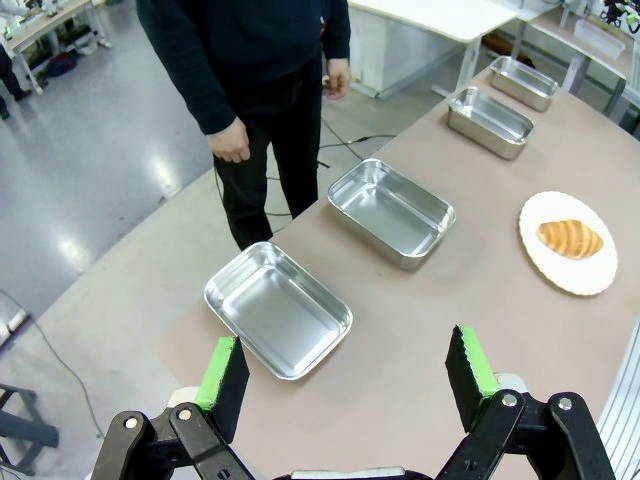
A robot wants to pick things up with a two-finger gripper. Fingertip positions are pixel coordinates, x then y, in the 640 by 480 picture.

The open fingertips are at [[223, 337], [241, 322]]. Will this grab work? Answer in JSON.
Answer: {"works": true}

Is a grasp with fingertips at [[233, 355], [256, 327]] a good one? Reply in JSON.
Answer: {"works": true}

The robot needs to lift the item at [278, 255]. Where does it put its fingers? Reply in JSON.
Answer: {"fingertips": [[299, 302], [329, 278]]}

